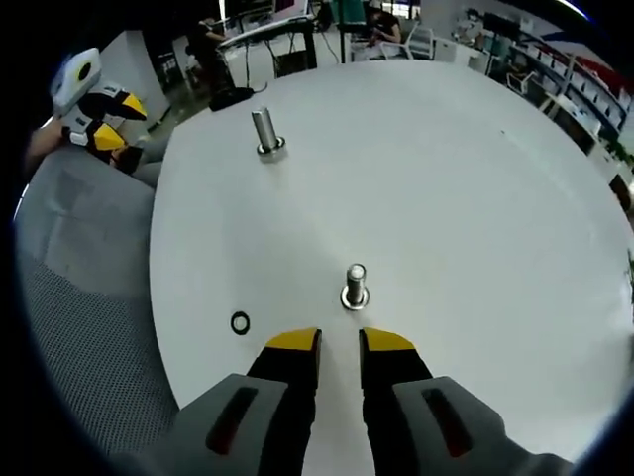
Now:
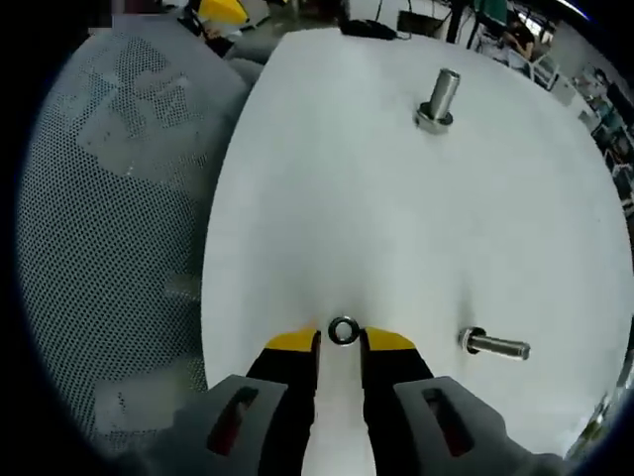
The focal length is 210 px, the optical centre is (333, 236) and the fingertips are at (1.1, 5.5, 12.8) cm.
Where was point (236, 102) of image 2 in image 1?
[147, 204]
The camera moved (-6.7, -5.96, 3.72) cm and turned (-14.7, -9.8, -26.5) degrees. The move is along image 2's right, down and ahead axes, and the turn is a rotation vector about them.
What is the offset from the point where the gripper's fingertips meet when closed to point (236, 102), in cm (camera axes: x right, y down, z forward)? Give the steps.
Same point in image 1: (147, 204)
Lens distortion: too large to triangulate
Depth: about 19.2 cm
Right of the camera: about -11.6 cm
Down from the camera: about -15.9 cm
From the fingertips = (right, down, depth) - fingertips = (-11.6, -15.9, 19.2) - (1.1, 5.5, 12.8) = (-12.7, -21.4, 6.4) cm
Between the fingers? no
